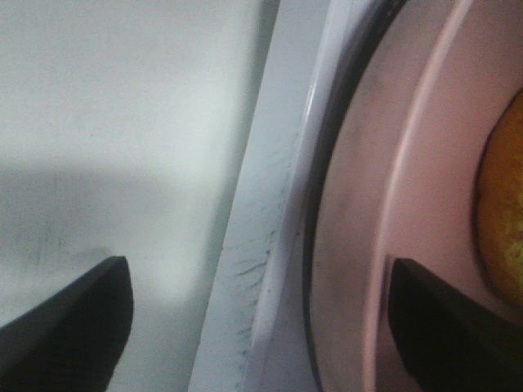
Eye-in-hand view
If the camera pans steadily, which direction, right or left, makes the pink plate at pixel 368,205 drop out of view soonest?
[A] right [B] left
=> B
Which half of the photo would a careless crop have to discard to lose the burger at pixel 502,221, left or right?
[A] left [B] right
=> B
